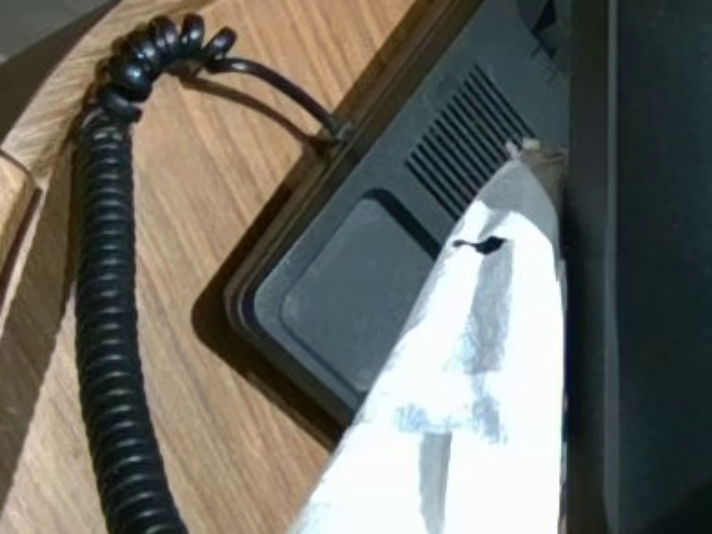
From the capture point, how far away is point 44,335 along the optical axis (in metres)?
0.37

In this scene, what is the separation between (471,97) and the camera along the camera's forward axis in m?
0.43

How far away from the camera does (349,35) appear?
1.451ft

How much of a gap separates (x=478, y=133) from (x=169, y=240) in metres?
0.11

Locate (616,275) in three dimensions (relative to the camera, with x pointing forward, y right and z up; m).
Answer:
(0.100, 0.022, -0.001)

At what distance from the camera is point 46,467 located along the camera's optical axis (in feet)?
1.20

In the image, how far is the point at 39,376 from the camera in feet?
1.21

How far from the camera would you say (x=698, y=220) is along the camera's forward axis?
0.10 metres

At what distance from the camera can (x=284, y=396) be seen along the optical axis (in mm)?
407

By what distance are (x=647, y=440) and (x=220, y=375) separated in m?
0.30

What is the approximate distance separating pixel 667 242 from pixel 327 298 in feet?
0.98

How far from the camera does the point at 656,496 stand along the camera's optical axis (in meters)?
0.10

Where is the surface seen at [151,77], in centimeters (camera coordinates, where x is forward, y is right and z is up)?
(39.4, -5.9, 5.9)

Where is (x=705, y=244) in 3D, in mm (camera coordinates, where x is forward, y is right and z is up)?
(100, 30, 2)

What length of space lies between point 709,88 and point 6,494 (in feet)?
0.96

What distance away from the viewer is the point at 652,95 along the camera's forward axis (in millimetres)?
101

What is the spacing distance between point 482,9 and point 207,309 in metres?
0.14
